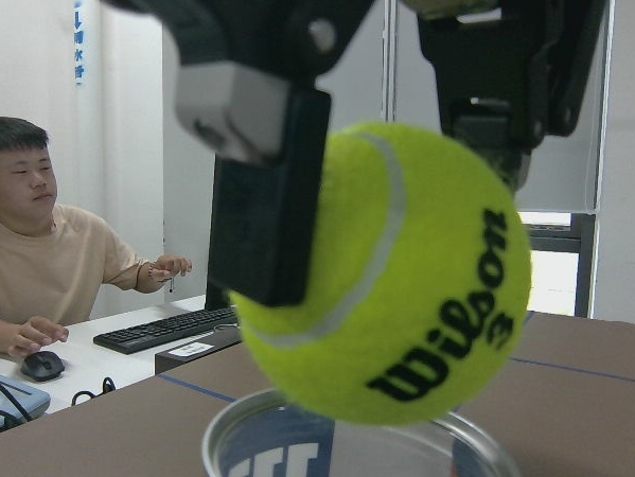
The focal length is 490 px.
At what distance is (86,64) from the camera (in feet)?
7.403

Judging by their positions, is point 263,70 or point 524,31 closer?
point 263,70

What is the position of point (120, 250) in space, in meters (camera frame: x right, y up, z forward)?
(-0.608, -0.038, 1.509)

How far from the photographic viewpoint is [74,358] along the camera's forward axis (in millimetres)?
1069

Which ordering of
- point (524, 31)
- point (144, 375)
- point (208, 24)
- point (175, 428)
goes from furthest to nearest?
point (144, 375), point (175, 428), point (524, 31), point (208, 24)

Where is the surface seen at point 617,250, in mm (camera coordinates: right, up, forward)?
(1260, -51, 2082)

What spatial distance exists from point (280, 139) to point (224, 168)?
0.58 inches

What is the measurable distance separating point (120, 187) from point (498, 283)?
247.9cm

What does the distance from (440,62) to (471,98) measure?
0.054ft

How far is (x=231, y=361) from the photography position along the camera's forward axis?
0.783m

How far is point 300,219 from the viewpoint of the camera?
0.106 meters

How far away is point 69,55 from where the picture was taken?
2369mm

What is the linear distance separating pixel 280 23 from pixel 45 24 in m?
2.849

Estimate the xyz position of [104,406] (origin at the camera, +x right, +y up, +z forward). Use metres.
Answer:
(-0.268, -0.211, 0.610)

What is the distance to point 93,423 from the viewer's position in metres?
0.565

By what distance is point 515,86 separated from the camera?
6.21 inches

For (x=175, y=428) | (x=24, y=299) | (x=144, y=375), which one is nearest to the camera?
(x=175, y=428)

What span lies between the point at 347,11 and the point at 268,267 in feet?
0.184

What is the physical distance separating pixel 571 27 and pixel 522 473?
0.462 meters

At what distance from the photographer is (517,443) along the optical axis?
54.3 cm

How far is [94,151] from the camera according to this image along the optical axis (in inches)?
92.35

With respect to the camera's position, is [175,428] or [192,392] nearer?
[175,428]

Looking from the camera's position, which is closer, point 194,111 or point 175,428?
point 194,111
